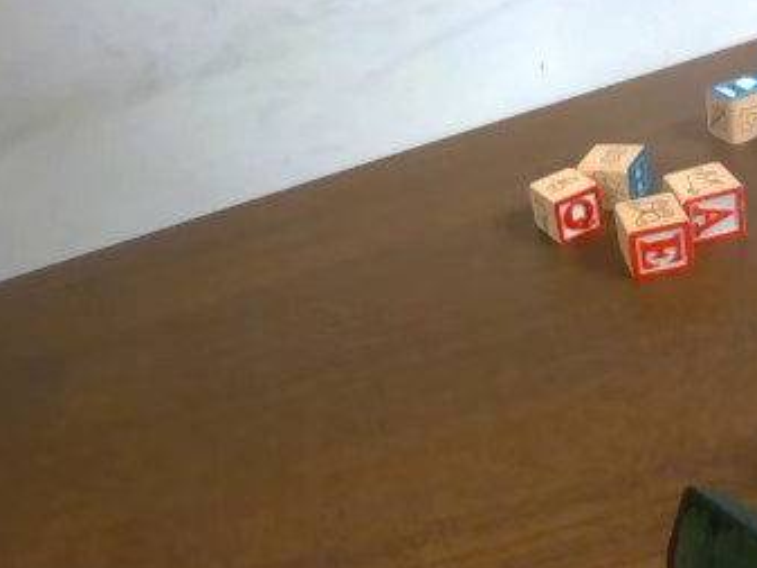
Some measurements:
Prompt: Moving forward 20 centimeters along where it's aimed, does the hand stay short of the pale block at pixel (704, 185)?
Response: yes

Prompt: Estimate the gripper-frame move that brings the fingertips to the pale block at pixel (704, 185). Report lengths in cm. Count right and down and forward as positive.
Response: (+20.1, +5.3, +28.9)

